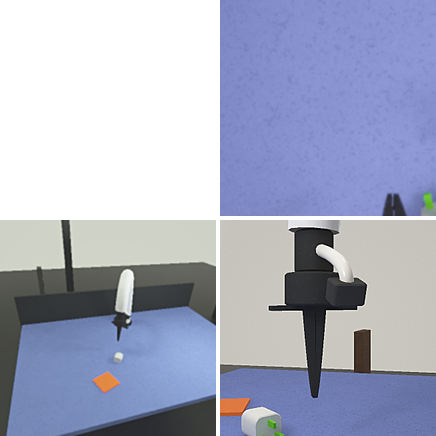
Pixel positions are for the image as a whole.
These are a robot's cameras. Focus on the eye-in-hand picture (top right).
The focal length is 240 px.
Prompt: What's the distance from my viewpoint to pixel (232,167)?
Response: 22.9 cm

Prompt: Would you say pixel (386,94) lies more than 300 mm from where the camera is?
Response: No

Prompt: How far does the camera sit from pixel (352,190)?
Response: 20.6 cm

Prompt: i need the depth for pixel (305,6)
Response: 17.4 cm

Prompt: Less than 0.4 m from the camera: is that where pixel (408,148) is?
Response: Yes

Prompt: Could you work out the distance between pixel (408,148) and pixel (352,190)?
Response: 6.4 cm

